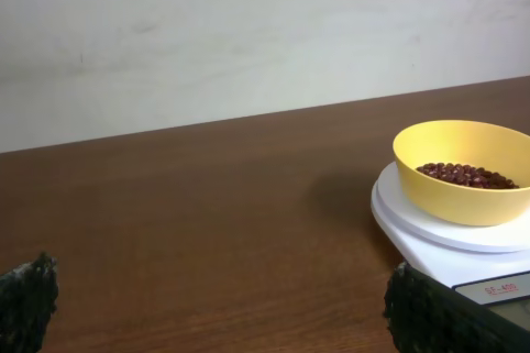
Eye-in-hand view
How far must the end effector move forward until its tips are level with the pale-yellow bowl located at [479, 144]? Round it. Don't use digits. Twenty-four centimetres
In the direction the gripper is pointing, how far off is the white scale located at [506, 264]? Round it. Don't use digits. Fourteen centimetres
Gripper needs to go left or right to reach the pale-yellow bowl located at [479, 144]? Right
